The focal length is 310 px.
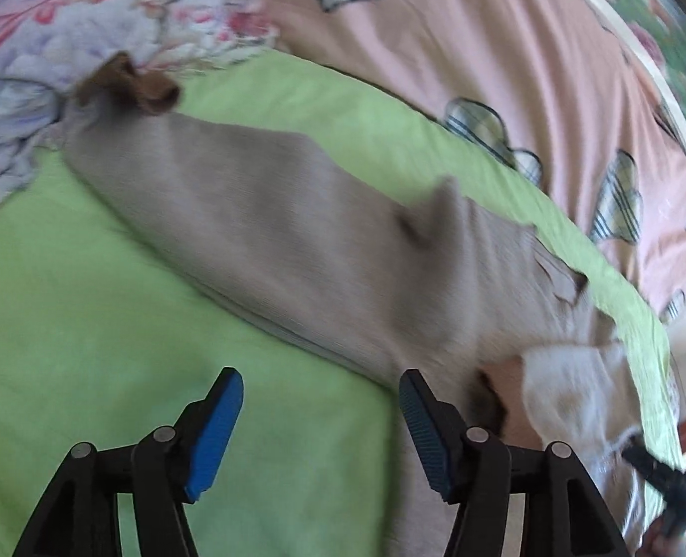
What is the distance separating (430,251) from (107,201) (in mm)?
213

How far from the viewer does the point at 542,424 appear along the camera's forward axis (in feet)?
0.636

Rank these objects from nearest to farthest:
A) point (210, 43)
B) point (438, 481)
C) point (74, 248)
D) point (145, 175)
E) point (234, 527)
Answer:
point (438, 481) → point (234, 527) → point (74, 248) → point (145, 175) → point (210, 43)

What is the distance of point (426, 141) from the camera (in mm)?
331

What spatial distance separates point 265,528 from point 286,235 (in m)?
0.148

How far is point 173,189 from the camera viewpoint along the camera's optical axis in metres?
0.153

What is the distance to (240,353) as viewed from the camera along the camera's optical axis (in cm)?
13.5

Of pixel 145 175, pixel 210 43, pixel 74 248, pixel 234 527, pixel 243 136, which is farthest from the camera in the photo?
pixel 210 43

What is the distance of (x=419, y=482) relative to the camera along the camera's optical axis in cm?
12.8

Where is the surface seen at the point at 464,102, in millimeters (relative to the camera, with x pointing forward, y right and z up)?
(349, 171, 242)

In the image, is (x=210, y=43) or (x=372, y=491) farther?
(x=210, y=43)

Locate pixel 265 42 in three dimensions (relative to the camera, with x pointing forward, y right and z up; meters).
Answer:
(0.304, -0.093, 0.310)

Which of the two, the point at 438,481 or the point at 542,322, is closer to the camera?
the point at 438,481

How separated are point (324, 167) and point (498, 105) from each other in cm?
30.6

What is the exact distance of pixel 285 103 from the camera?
0.850 feet

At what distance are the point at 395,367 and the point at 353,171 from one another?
0.162m

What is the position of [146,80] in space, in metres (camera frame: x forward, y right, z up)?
(0.142, -0.127, 0.136)

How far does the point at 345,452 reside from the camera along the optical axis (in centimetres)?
12.8

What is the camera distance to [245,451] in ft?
0.361

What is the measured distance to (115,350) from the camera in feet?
0.350

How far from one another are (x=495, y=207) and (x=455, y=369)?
249 mm

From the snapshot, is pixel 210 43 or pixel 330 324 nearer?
pixel 330 324

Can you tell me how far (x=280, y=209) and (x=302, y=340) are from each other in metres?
0.077
